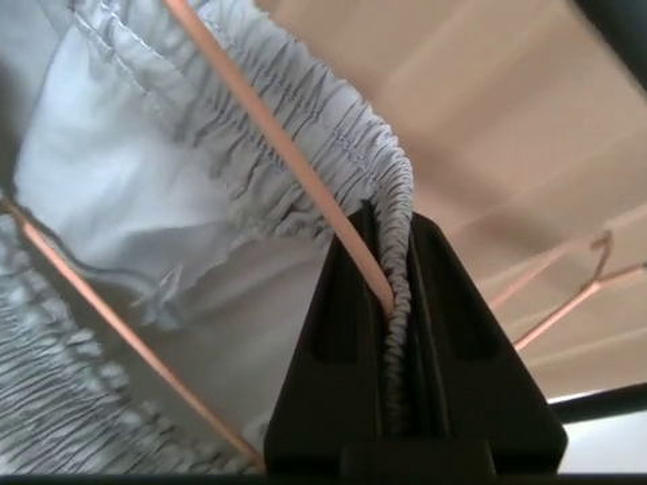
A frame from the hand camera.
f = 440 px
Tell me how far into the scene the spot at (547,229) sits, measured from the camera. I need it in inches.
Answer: Its depth is about 22.9 in.
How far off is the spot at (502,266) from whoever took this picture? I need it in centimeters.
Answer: I'd estimate 66.3 cm.
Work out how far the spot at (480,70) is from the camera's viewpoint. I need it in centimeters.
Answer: I'd estimate 38.6 cm.
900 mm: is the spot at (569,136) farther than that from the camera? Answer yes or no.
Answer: No
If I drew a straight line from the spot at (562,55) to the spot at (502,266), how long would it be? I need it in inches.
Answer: About 14.3 in apart.
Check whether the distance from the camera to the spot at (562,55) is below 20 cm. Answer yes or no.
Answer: No
